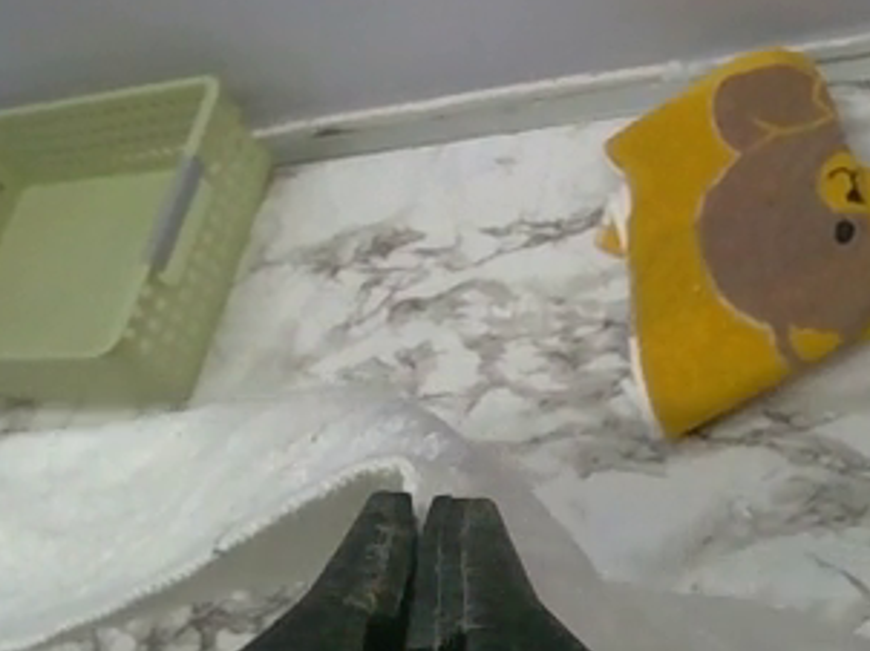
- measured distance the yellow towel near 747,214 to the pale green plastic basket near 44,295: 22.2 inches.
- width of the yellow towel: 4.9 inches.
